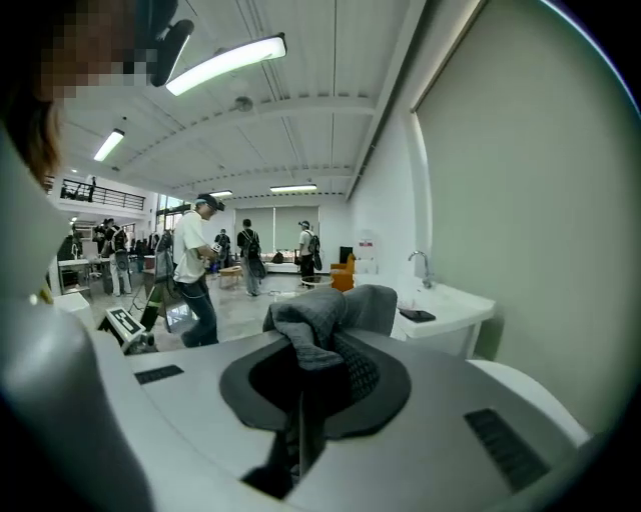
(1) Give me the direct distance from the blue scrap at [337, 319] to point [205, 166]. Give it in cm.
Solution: The camera can't see the blue scrap from here.
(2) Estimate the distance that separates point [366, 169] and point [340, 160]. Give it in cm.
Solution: 63 cm
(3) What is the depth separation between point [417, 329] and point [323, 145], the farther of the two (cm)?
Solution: 204 cm
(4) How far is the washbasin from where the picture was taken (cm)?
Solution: 73 cm
